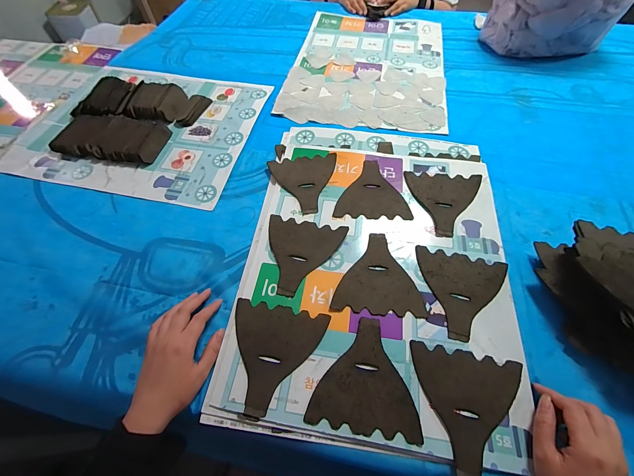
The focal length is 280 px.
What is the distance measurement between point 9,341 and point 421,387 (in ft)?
1.804

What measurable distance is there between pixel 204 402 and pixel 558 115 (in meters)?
0.850

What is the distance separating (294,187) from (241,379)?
1.049ft

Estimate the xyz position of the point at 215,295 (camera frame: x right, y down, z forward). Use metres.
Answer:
(-0.151, 0.086, 0.424)

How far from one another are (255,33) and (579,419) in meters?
1.069

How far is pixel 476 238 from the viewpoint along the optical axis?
45.9 centimetres

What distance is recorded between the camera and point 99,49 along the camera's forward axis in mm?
777

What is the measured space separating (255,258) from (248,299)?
0.067 m

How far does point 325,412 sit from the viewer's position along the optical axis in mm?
337

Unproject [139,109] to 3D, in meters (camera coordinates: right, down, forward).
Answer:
(-0.383, -0.276, 0.613)

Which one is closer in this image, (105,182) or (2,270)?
(2,270)

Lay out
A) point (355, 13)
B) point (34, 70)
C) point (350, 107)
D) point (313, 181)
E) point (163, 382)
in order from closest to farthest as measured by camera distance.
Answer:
point (163, 382) < point (313, 181) < point (350, 107) < point (34, 70) < point (355, 13)

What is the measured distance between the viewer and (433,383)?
35.2cm

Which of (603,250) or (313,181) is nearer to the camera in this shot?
(603,250)

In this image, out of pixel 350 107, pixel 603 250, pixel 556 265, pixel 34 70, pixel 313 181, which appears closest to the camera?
pixel 603 250

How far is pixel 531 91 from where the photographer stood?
2.172 feet

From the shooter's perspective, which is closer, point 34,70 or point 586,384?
point 586,384

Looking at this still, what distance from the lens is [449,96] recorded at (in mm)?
670

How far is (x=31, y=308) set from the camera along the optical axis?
41.2cm

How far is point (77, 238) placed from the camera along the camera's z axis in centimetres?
47.8

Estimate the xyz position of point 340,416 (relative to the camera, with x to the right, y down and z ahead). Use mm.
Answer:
(28, 210, 335)

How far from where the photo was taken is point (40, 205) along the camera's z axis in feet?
1.668

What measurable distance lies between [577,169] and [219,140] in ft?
2.294
